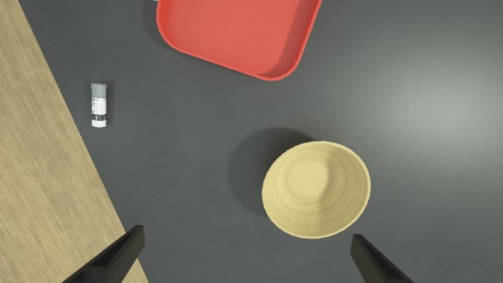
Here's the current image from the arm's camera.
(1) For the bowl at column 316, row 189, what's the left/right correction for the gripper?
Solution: Right: 86 millimetres
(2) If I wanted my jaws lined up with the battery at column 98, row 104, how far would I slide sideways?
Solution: Left: 178 millimetres
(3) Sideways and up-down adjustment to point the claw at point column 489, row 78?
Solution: Right: 282 millimetres, then up: 67 millimetres
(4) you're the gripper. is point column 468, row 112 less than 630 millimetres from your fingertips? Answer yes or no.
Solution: Yes
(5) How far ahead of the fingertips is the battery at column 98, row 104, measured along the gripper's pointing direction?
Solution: 190 millimetres
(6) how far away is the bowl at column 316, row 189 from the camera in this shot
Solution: 325 millimetres
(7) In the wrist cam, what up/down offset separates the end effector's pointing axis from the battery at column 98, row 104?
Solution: Up: 37 millimetres
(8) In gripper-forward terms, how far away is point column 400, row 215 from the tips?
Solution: 216 millimetres
